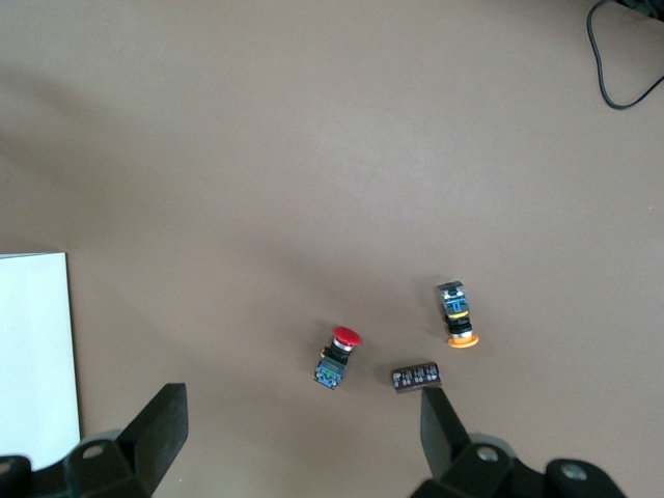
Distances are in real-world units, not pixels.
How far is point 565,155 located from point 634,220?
0.118m

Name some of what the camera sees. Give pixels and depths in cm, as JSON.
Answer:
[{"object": "button", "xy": [336, 358], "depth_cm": 53.3}]

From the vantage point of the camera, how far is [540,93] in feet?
1.630

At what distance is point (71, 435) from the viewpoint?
1.995 ft

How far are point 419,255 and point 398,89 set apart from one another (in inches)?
8.59

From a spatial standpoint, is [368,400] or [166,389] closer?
[166,389]

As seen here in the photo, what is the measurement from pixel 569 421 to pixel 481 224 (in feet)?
0.947

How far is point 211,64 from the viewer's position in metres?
0.549

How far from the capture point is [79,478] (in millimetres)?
96

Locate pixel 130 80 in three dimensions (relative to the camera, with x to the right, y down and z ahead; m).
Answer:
(-0.291, -0.243, 0.567)

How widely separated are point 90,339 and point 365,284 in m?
0.434

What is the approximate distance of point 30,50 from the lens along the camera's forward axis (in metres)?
0.582

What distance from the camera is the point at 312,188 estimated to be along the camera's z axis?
0.546m

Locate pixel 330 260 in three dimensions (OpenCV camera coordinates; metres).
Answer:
(-0.006, 0.014, 0.553)

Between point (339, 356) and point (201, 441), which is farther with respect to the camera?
point (201, 441)

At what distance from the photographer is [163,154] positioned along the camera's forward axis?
0.570 meters

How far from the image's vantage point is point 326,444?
579mm

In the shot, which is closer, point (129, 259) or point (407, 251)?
point (407, 251)
